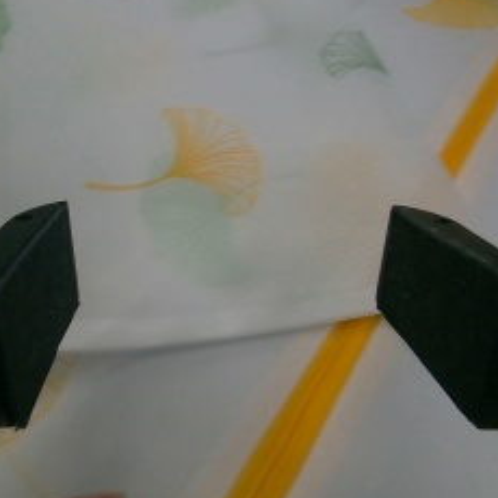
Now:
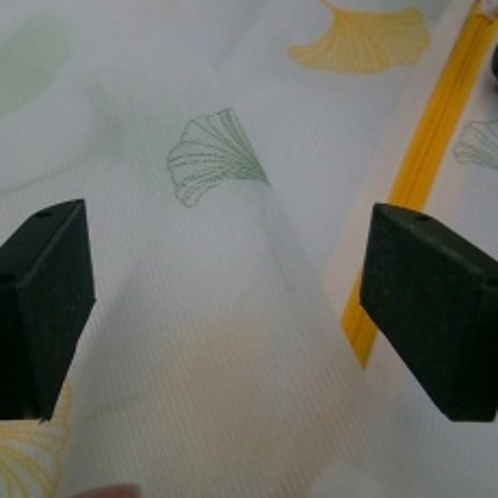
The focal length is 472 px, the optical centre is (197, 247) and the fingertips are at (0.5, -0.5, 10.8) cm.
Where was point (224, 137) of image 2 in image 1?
[360, 45]
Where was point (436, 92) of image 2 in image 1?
out of view
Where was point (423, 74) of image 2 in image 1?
out of view
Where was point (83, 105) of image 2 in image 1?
[260, 15]
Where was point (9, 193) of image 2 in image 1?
[210, 56]
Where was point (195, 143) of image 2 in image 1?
[342, 45]
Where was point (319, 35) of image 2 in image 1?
[425, 3]
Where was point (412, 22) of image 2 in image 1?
[493, 5]
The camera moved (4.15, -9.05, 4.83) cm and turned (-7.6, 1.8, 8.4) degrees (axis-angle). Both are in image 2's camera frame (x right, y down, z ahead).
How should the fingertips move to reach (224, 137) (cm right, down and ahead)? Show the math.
Same point in image 1: (360, 45)
Lens distortion: small
Without the rotation = (360, 45) rotated by (7.6, -1.8, -8.4) degrees = (317, -54)
Disparity in y = -54 - 137 = -191 px
Pixels from centre = -54 - 247 = -301 px
Depth = (focal length * move down - pixels from centre * move ahead) / disparity = (472 * (-9.05) - (-301) * 4.83) / (-191) = (-4271.6 - (-1453.83)) / (-191) = -2817.77 / (-191) = 14.8 cm
Right of the camera = (x - centre x) * depth / focal length = (224 - 197) * 14.8 / 472 = 0.8 cm
Down from the camera = (y - centre y) * depth / focal length = (137 - 247) * 14.8 / 472 = -3.4 cm
Offset = (right, down, depth) - fingertips = (0.8, -3.4, 14.8) - (0.5, -0.5, 10.8) = (0.3, -2.9, 4.0) cm
Would closing now pinch that exact spot? no
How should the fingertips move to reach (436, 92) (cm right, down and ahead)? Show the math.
Same point in image 1: out of view, so can't triangulate
Depth by eye ≈ 15.8 cm
Right of the camera = (x - centre x) * depth / focal length = (436 - 197) * 15.8 / 472 = 8.0 cm
Down from the camera = (y - centre y) * depth / focal length = (92 - 247) * 15.8 / 472 = -5.2 cm
Offset = (right, down, depth) - fingertips = (8.0, -5.2, 15.8) - (0.5, -0.5, 10.8) = (7.5, -4.7, 5.0) cm
Would closing now pinch that exact spot? no
